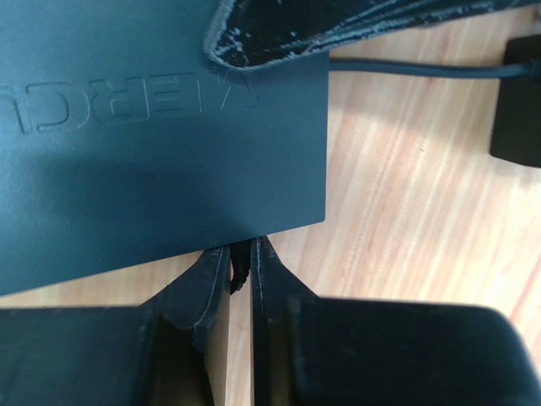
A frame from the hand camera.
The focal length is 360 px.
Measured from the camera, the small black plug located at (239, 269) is 127 millimetres away.
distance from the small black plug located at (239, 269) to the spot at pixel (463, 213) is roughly 144 millimetres
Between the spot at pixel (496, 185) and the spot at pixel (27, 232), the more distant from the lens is the spot at pixel (496, 185).
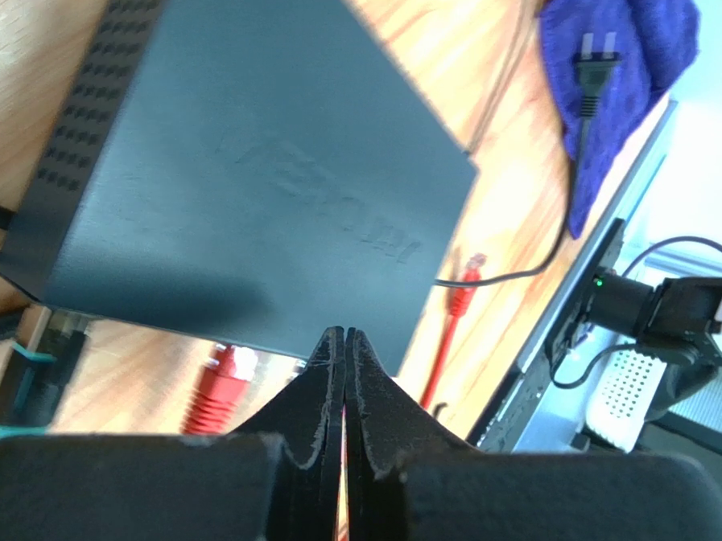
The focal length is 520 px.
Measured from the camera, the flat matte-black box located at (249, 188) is 134 millimetres away.
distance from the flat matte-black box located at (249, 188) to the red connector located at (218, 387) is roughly 62 millimetres
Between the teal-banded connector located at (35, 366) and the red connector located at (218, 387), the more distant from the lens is the red connector.
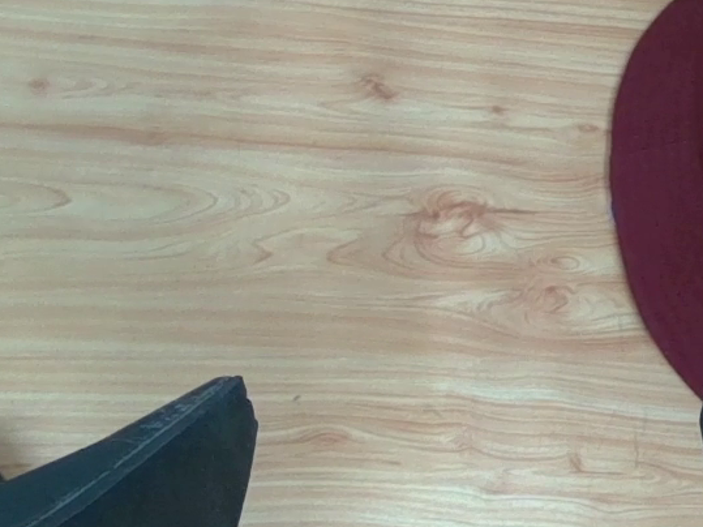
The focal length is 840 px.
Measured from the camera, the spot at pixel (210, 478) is 129 millimetres away.
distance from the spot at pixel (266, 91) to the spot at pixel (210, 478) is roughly 296 millimetres
